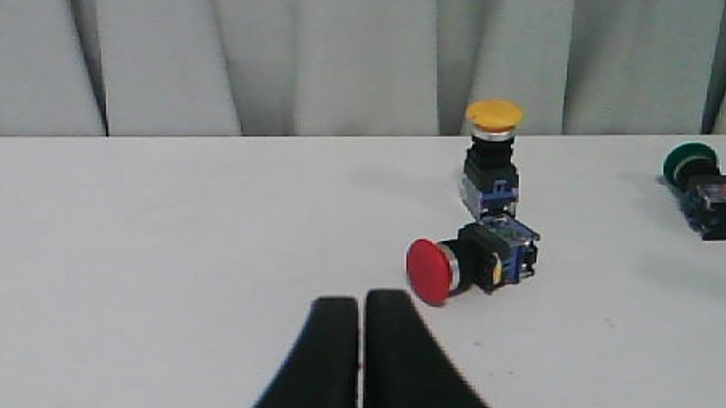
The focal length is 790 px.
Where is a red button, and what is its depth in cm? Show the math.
Position in the image: (429, 267)
Opposite edges: (429, 241), (429, 302)
Size in the image = 302 - 241 = 61 px
Real size ≈ 3.6 cm
Distance from the camera = focal length · real size / size in the image = 790 · 3.6 / 61 = 46.6 cm
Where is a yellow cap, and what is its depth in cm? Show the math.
Position in the image: (489, 114)
Opposite edges: (468, 116), (522, 116)
Size in the image = 522 - 468 = 54 px
Real size ≈ 3.6 cm
Distance from the camera = focal length · real size / size in the image = 790 · 3.6 / 54 = 52.7 cm
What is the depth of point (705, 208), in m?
0.521
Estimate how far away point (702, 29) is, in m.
0.633
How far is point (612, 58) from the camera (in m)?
0.647
